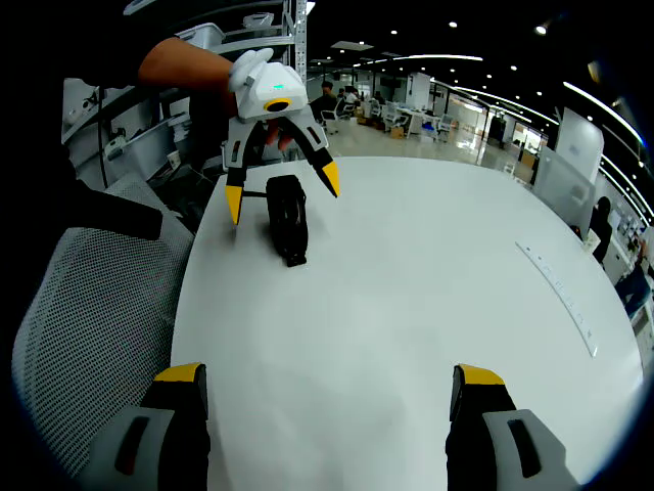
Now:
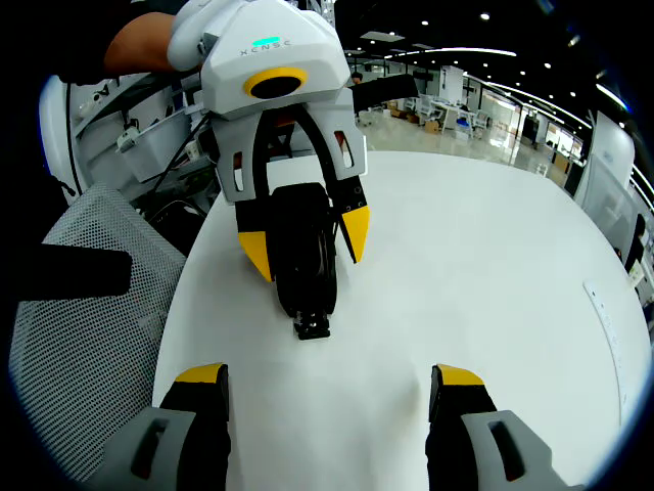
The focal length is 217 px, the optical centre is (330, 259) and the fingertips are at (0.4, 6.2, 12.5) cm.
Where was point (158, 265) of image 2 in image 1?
[172, 236]
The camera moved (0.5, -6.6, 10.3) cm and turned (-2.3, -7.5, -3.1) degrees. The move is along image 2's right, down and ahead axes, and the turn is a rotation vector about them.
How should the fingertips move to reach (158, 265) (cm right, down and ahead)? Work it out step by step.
In image 1: (172, 236)
Lens distortion: too large to triangulate
Depth by eye ≈ 20.9 cm
Right of the camera ≈ -21.4 cm
Down from the camera ≈ 0.8 cm
From the fingertips = (right, down, depth) − fingertips = (-21.4, 0.8, 20.9) − (0.4, 6.2, 12.5) = (-21.8, -5.4, 8.4) cm
Would closing now pinch that exact spot? no
